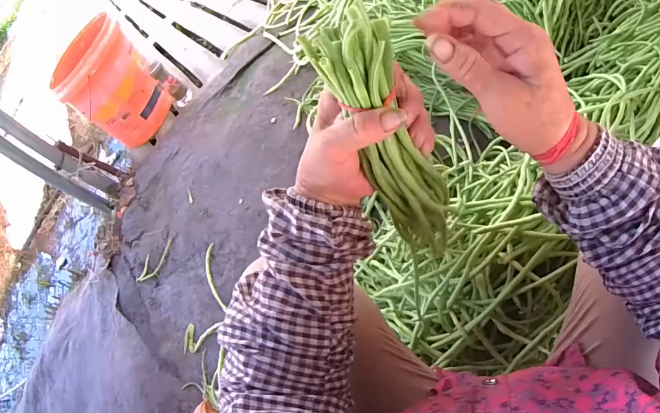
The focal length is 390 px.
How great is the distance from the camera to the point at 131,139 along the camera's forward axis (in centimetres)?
114.9

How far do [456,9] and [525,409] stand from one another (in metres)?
0.284

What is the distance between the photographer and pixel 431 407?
1.000 ft

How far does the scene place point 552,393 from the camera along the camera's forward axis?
0.244m

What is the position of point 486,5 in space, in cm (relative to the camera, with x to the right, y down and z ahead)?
(8.7, -11.6, 18.9)

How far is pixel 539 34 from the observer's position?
186 mm

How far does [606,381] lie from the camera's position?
21.9 centimetres

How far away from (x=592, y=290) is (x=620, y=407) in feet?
0.566

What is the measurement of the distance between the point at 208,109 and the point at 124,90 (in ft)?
0.966

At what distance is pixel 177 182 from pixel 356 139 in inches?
36.20

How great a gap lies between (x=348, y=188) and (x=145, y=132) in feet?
3.611

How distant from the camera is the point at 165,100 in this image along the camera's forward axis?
1.185 metres

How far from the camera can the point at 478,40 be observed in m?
0.244

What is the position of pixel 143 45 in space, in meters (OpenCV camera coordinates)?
(-0.905, -0.676, 1.553)

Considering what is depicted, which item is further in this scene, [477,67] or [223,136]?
[223,136]

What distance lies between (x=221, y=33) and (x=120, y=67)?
416 millimetres

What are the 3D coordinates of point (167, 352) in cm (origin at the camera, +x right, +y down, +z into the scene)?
(-42.7, 37.2, 88.1)

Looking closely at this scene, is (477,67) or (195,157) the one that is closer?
(477,67)

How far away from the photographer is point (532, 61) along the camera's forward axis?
0.623 feet

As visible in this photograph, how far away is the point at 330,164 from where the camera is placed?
0.866 feet
